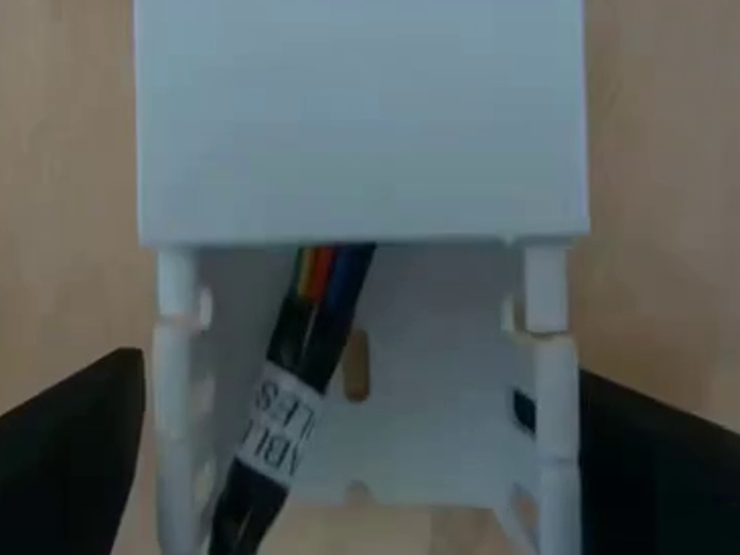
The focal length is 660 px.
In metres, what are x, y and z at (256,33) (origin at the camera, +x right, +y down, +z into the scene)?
(-0.012, -0.027, 0.070)

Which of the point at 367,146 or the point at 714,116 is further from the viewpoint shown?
the point at 714,116

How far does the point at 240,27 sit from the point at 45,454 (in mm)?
50

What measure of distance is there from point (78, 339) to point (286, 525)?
55 millimetres

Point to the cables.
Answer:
(317, 306)

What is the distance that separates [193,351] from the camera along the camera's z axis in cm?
8.2

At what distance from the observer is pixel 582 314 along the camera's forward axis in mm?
127

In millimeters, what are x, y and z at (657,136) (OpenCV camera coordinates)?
(51, -26, 127)

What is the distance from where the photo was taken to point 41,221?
0.402 feet

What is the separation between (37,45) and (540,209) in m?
0.10

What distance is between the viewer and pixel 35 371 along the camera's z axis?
4.85 inches

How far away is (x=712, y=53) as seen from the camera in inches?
4.98

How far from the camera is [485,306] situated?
0.407 feet

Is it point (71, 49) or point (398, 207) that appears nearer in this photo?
point (398, 207)

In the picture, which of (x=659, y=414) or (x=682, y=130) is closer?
(x=659, y=414)

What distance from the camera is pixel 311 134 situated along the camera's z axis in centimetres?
7.0

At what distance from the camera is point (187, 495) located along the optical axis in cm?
8.1
